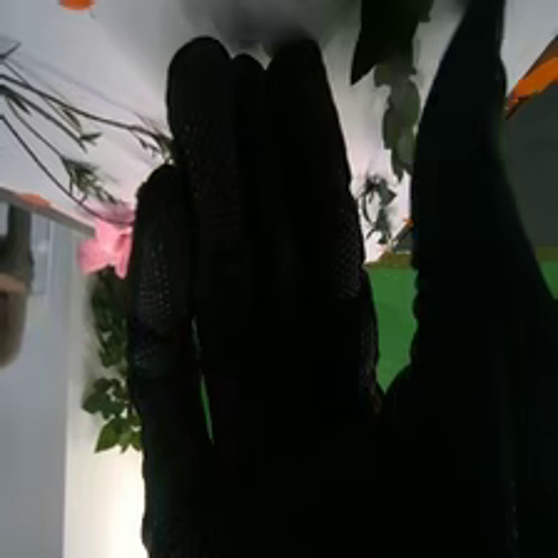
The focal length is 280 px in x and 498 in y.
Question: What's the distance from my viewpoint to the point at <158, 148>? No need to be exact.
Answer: roughly 158 mm

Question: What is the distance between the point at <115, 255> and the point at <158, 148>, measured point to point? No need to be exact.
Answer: roughly 116 mm

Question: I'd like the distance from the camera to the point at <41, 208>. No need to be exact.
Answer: roughly 223 mm

